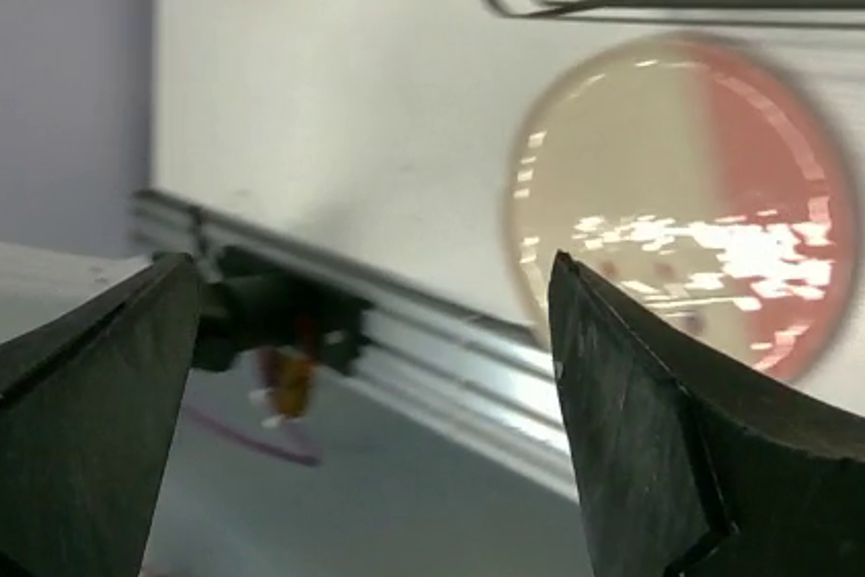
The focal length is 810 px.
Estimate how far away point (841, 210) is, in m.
0.384
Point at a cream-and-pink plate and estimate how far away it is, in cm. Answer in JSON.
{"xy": [672, 165], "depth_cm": 44.9}
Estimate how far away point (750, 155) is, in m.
0.415
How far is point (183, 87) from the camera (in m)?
0.840
